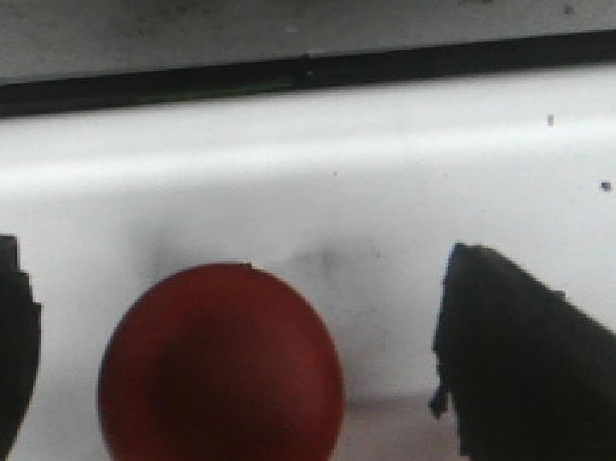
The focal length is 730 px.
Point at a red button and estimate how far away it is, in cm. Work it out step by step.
Position in the image: (220, 383)
Edges: (98, 391), (341, 391)
Span in pixels = 341 - 98 = 243 px
Physical span ~ 3.9 cm
Depth = focal length * physical span / span in pixels = 730 * 3.9 / 243 = 11.7 cm
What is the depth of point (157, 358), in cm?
11.6
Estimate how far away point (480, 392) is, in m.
0.100
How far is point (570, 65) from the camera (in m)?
0.212
